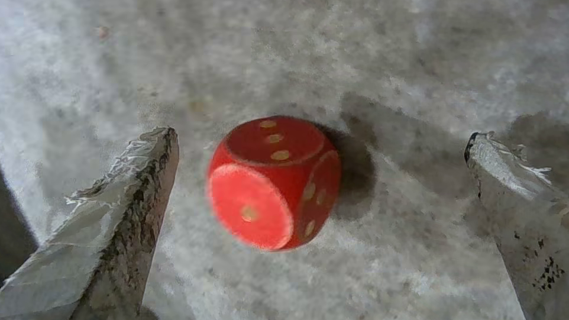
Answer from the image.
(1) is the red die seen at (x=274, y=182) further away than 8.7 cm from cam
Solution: yes
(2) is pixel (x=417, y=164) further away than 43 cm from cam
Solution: no
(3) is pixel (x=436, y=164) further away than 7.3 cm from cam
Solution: yes
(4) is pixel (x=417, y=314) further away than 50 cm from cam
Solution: no
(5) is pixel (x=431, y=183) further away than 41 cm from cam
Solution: no
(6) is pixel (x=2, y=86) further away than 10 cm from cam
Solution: yes
